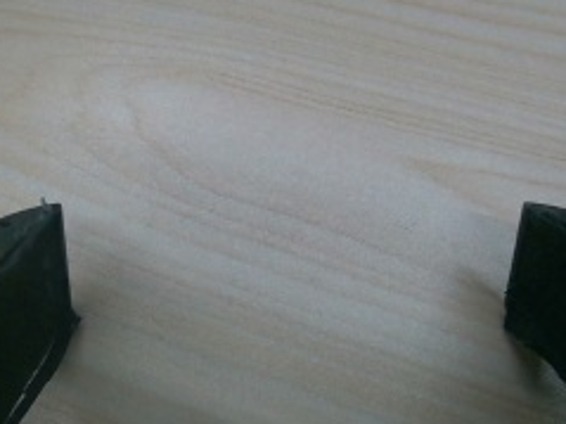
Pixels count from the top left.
### What depth does the camera see pixel (403, 377) at? I need it in inches.
3.9

### What's the extra depth of pixel (69, 219) beyond pixel (5, 332)? I need it in inches.
1.6

### i need the depth for pixel (266, 223)
I need it in inches.
4.3

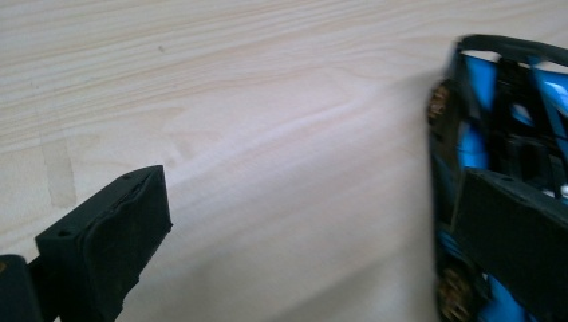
### What depth does the camera see pixel (229, 295) at? I need it in inches.
4.3

### What's the extra depth of pixel (169, 260) beyond pixel (508, 209)? I need it in inches.
1.8

### i need the depth for pixel (490, 42)
I need it in inches.
5.4

